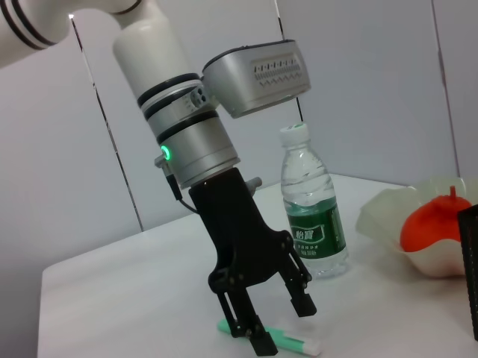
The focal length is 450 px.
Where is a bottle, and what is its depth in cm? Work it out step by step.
Location: (311, 205)
Edges: (293, 125), (327, 278)
Size in pixels = √((327 − 293)² + (278 − 125)²) = 157 px
True size ≈ 18.0 cm
Depth = focal length × true size ÷ size in pixels = 450 × 18.0 ÷ 157 = 51.6 cm
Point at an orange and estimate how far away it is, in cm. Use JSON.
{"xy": [435, 221], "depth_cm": 46.7}
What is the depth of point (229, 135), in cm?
97.6
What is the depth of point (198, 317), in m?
0.52
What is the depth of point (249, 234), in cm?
36.0
